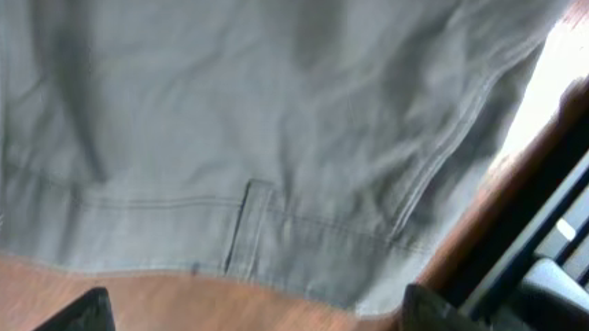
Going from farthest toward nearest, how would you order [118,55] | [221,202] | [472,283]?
[472,283] → [221,202] → [118,55]

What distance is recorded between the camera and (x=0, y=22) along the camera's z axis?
0.168 metres

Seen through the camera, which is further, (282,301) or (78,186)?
(282,301)

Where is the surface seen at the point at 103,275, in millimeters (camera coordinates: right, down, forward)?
(-87, 50, 198)

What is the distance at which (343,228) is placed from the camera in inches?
8.82

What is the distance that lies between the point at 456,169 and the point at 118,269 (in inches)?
6.73

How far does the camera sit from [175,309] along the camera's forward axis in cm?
21.0

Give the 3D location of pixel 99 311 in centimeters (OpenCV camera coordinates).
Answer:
(-3.8, 2.9, 8.5)

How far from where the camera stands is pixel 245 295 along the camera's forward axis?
0.715ft

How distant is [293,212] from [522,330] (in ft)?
0.437

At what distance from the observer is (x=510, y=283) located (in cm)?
23.3

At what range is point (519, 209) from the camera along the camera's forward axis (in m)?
0.239

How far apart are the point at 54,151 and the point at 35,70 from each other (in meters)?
0.035

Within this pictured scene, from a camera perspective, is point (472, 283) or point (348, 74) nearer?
point (348, 74)

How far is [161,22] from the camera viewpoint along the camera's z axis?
0.603 ft

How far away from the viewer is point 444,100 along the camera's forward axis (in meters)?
0.223

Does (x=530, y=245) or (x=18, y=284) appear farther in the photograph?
(x=530, y=245)

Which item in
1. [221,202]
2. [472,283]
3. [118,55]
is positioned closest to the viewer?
[118,55]

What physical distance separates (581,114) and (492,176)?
0.192 feet

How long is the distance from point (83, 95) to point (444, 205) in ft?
0.590

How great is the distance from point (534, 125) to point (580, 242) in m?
0.064

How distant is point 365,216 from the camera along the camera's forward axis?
8.87 inches

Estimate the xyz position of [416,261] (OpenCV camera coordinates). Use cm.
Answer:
(6.2, 4.9, 23.6)
